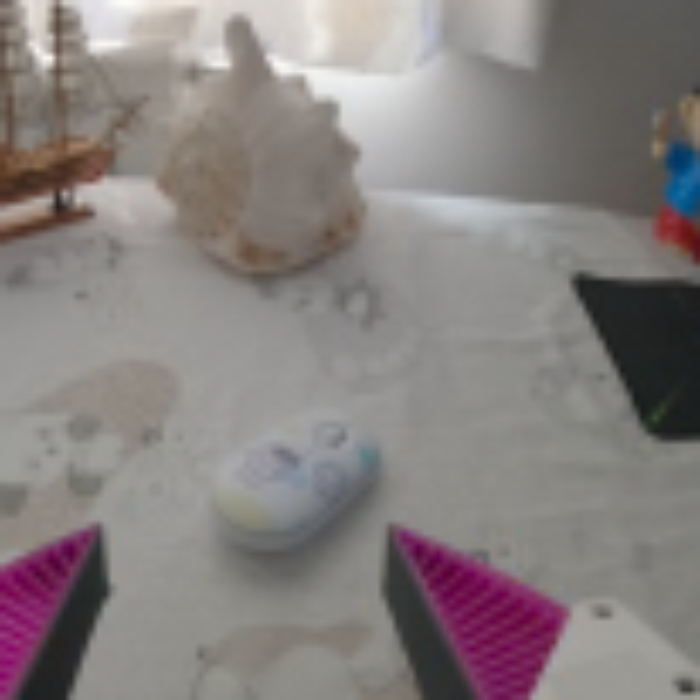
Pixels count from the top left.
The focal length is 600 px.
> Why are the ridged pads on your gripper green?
They're magenta, not green.
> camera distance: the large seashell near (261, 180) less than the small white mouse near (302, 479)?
no
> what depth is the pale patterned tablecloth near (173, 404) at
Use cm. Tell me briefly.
The camera is 34.9 centimetres from the pale patterned tablecloth near (173, 404).
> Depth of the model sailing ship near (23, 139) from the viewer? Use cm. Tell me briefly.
It's 43.9 centimetres away.
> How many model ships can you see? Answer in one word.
One
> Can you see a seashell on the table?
Yes, there is a seashell towards the back of the table.
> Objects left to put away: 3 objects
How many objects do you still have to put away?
I have 3 objects left to put away.
